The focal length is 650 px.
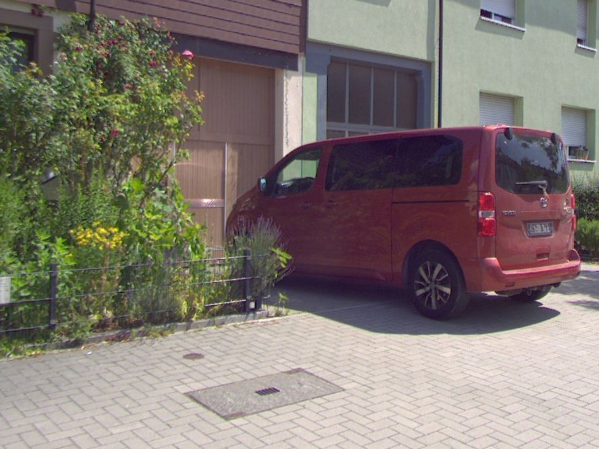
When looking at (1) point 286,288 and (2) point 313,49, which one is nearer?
(1) point 286,288

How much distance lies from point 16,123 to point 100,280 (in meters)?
2.03

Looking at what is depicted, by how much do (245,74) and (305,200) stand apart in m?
3.93

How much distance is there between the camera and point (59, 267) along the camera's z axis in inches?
209

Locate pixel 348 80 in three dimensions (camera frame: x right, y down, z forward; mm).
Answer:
(949, -2659, 12378)

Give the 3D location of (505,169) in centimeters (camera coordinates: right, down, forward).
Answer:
(200, -51, 626)

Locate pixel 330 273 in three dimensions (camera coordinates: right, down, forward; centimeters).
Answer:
(36, 55, 771)

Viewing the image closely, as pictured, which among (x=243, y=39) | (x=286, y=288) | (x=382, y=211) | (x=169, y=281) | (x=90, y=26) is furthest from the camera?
(x=243, y=39)

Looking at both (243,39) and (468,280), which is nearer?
(468,280)

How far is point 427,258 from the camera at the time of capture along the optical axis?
6.61 m

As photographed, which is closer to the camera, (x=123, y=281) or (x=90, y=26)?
(x=123, y=281)

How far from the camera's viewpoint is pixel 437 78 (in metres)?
13.4

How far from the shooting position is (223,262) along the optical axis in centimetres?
646

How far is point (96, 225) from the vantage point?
20.9 ft

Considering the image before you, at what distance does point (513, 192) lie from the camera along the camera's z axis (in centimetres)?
622

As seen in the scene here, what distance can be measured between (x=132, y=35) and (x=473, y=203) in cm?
520

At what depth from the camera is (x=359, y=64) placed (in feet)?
41.4

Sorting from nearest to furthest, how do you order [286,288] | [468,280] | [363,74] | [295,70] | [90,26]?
[468,280] → [286,288] → [90,26] → [295,70] → [363,74]

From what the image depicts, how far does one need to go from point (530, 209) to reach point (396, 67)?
7311 mm

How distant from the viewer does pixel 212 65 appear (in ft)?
35.1

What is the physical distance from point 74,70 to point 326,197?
3369 mm

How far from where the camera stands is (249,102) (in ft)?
36.7

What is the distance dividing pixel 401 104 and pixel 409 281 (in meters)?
7.78
